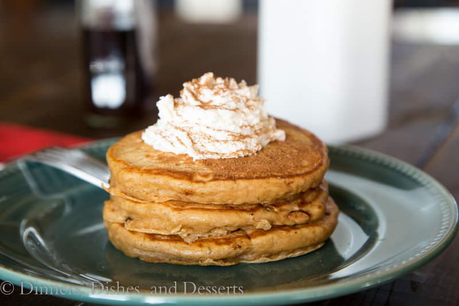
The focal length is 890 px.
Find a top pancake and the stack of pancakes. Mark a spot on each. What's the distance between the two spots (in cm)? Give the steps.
Top pancake: pixel (220, 173), depth ≈ 39.9 cm
Stack of pancakes: pixel (220, 202), depth ≈ 39.5 cm
Gap in the image plane ≈ 1.3 cm
Depth gap = 39.9 - 39.5 = 0.4 cm
Distance = √(gap in the image plane² + depth gap²) = √(1.3² + 0.4²) = 1.4 cm
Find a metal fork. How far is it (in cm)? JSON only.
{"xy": [74, 164], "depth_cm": 48.2}
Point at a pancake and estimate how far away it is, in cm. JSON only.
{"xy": [226, 244], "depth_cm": 39.9}
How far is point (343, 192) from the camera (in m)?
0.487
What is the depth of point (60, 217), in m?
0.463
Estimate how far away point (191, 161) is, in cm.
41.5
